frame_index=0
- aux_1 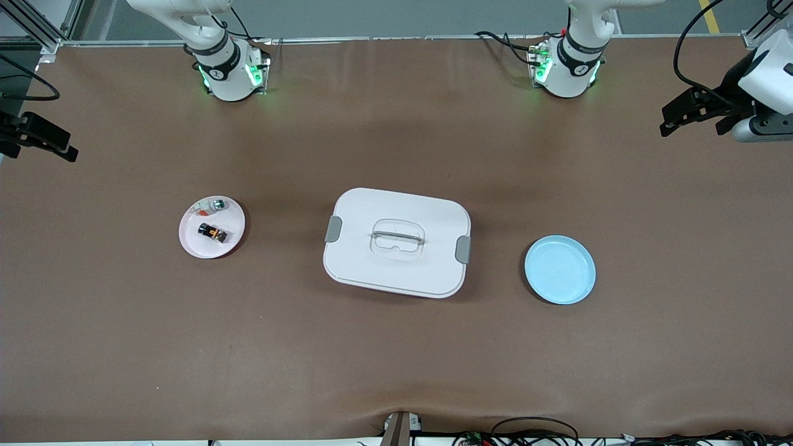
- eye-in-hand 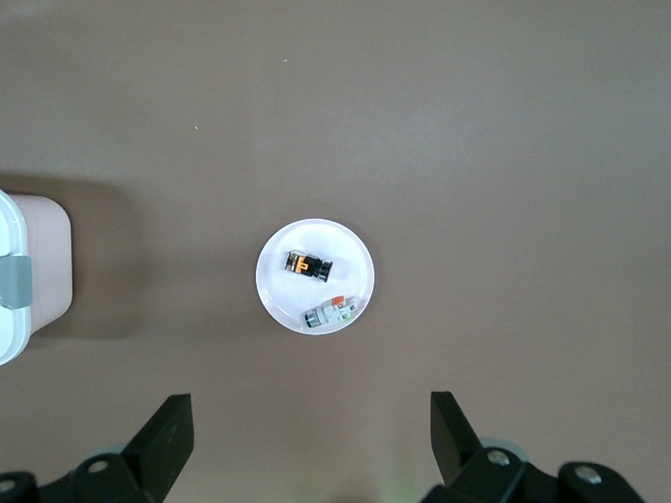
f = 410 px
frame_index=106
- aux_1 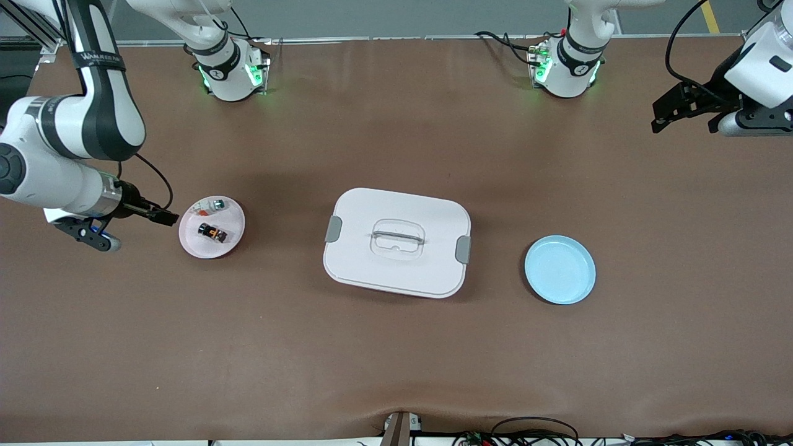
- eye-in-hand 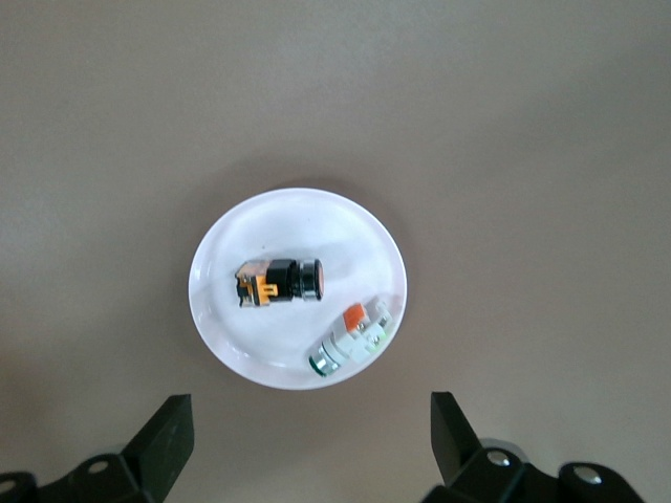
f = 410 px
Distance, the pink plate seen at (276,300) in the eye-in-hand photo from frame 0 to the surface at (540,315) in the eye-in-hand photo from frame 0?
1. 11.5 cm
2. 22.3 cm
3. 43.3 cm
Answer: 3
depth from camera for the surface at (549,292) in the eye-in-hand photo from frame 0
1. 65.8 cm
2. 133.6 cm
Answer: 1
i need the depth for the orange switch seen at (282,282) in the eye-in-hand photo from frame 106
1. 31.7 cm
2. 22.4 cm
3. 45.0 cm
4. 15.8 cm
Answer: 1
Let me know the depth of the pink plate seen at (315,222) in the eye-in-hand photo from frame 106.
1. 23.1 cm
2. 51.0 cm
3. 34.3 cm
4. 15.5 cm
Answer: 3
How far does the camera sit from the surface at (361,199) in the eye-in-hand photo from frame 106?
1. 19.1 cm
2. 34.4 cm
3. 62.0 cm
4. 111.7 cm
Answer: 2
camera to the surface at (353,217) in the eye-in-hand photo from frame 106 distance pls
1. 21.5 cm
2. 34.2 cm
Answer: 2
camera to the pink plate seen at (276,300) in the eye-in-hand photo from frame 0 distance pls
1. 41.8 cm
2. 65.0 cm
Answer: 2
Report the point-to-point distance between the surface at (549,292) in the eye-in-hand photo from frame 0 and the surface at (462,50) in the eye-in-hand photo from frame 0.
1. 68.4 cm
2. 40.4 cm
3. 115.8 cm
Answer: 2
